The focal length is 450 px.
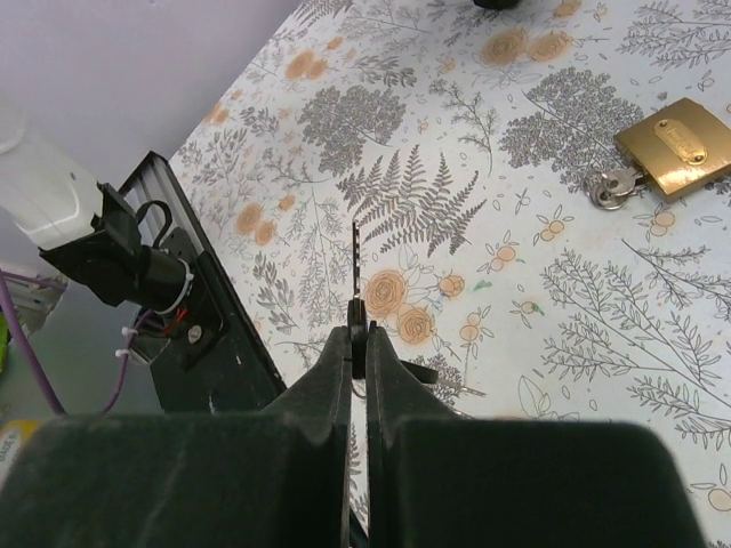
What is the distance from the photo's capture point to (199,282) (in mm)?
491

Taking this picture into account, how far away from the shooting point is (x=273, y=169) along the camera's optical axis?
1.656 feet

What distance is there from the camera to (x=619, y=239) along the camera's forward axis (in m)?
0.272

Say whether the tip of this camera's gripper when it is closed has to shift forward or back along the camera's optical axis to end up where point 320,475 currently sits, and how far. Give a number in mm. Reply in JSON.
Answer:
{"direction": "back", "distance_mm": 102}

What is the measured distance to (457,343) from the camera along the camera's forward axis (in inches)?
12.01

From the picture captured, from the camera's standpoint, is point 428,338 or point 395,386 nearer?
point 395,386

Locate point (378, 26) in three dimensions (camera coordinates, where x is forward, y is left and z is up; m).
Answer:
(0.501, -0.014, 0.283)

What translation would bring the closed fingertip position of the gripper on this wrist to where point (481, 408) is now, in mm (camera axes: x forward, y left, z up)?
(130, -74, -62)

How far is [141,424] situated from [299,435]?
0.042ft

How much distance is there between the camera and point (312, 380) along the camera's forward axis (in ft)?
0.318

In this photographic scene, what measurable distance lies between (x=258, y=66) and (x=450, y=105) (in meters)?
0.354

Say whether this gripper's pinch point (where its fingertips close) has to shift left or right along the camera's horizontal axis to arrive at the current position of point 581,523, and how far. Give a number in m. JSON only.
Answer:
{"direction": "right", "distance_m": 0.016}

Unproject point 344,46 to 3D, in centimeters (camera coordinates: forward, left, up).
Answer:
(52.4, 2.5, 27.3)

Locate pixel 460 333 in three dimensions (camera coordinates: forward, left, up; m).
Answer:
(0.307, -0.065, -0.037)

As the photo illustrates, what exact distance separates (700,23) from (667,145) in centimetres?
10.9

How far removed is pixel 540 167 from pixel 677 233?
10.0cm

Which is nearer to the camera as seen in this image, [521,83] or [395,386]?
[395,386]

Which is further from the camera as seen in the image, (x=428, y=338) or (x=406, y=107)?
(x=406, y=107)

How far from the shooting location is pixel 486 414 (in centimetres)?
27.6

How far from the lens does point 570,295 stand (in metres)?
0.276

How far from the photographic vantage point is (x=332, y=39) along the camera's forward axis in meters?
0.544

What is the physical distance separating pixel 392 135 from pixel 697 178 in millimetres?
247

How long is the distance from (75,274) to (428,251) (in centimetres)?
31.6

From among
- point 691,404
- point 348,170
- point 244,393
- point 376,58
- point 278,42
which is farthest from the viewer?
point 278,42

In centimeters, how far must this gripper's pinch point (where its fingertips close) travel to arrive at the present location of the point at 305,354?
23.5

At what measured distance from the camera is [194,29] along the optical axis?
62.8 centimetres

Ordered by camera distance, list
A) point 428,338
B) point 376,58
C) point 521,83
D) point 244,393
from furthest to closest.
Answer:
1. point 376,58
2. point 244,393
3. point 521,83
4. point 428,338
